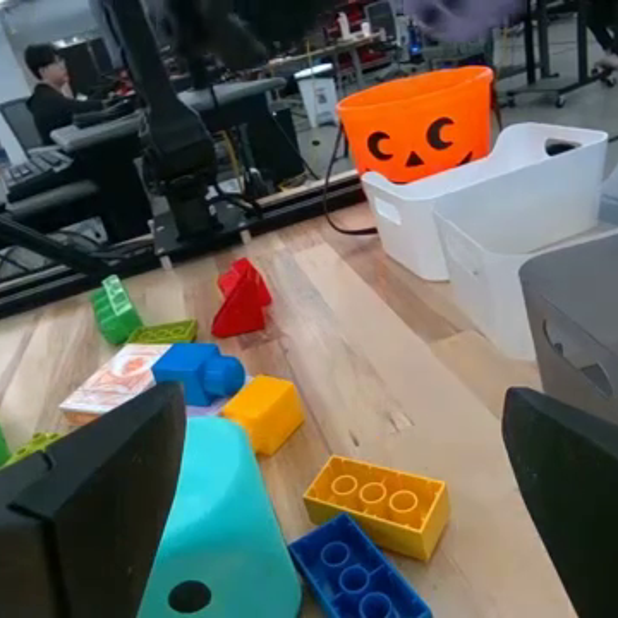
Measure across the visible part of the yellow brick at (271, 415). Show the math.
Actual span ≈ 4.1 cm
Edge pixels: (243, 387), (289, 434)
Span in pixels = √((289 − 243)² + (434 − 387)²) = 66 px
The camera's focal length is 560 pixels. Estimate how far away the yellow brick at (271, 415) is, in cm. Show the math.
Distance from the camera = focal length × actual span / span in pixels = 560 × 4.1 / 66 = 34.8 cm
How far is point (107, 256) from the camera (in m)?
0.720
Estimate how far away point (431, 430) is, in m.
0.336
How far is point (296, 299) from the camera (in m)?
0.540
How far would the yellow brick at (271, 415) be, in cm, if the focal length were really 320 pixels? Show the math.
Distance from the camera = focal length × actual span / span in pixels = 320 × 4.1 / 66 = 19.9 cm
